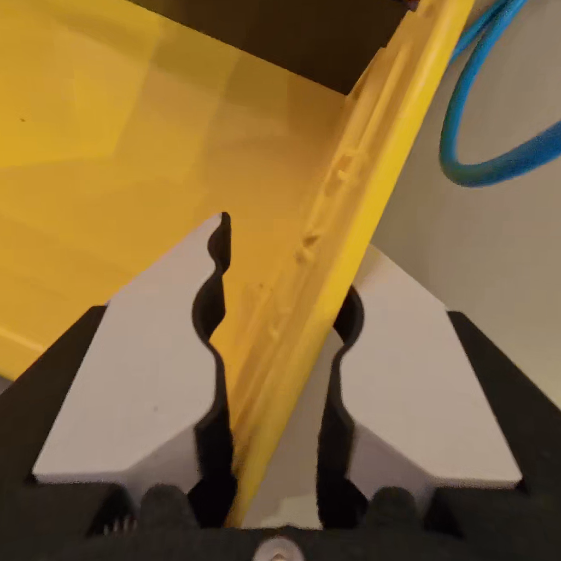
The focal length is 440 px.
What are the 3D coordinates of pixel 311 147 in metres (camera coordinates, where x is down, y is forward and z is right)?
(-0.058, 0.188, 0.013)

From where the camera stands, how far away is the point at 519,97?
0.193 meters

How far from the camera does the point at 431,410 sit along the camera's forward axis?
0.240 feet

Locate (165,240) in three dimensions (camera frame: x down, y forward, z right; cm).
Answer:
(-1.8, 19.0, -5.0)

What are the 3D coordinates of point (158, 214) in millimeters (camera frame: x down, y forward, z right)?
(-29, 190, -53)

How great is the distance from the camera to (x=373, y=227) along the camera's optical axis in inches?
3.96

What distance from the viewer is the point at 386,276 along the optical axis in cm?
10.4

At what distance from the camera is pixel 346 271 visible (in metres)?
0.100

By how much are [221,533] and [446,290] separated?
16.7 cm

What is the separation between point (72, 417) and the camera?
0.232ft

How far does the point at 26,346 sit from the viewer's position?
0.144 m

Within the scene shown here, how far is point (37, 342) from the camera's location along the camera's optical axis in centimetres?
14.4

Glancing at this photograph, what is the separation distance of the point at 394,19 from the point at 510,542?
122 mm

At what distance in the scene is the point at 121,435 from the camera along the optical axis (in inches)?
2.70
